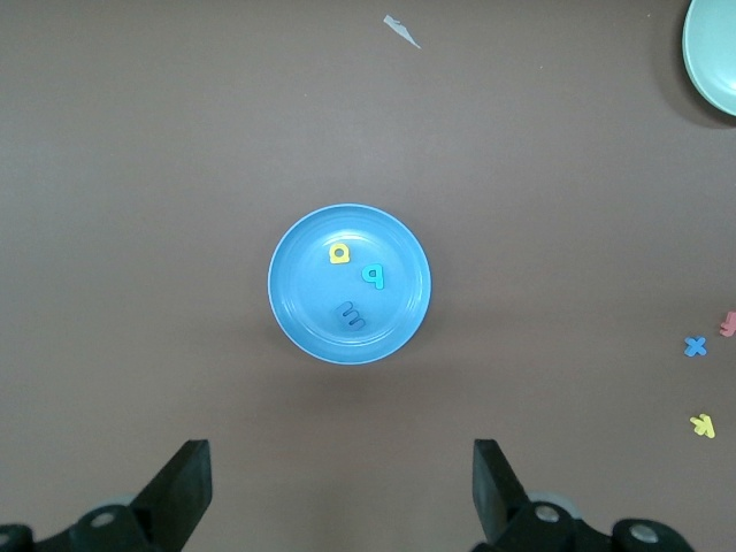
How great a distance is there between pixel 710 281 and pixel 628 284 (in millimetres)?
107

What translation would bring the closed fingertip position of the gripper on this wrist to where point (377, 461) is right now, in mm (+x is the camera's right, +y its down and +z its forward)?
(19, 181, 434)

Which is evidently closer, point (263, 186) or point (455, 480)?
point (263, 186)

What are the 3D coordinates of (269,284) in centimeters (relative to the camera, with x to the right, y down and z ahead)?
(-12.2, 0.4, 53.6)

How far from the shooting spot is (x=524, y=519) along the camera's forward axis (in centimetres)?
10.4

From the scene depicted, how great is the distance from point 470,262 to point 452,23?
286 millimetres

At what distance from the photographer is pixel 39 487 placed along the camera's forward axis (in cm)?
59.9

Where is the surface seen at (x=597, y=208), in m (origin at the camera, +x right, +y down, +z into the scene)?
(0.283, -0.091, 0.556)

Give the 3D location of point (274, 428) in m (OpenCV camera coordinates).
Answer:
(-0.129, 0.196, 0.591)

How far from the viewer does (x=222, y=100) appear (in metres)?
0.534

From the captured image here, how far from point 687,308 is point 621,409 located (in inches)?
6.19

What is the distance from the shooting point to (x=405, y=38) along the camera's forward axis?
1.727ft

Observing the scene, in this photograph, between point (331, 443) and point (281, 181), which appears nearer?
point (281, 181)

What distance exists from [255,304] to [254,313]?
0.012 metres

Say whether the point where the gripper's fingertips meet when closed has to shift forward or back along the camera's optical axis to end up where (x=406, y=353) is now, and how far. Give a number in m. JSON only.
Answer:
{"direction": "forward", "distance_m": 0.415}

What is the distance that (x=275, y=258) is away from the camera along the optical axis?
53.7 cm

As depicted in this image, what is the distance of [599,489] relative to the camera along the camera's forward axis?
0.607 m

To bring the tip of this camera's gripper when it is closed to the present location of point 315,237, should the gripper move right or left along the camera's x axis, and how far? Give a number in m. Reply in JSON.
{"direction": "left", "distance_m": 0.059}

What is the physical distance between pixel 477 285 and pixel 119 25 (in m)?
0.533

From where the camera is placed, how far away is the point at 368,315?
56.6 centimetres

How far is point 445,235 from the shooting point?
0.559 meters

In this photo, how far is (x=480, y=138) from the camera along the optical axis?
21.40 inches

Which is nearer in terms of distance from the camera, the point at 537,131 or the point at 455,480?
the point at 537,131

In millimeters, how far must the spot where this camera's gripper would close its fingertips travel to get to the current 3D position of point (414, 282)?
400

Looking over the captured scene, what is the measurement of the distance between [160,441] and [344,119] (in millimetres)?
483
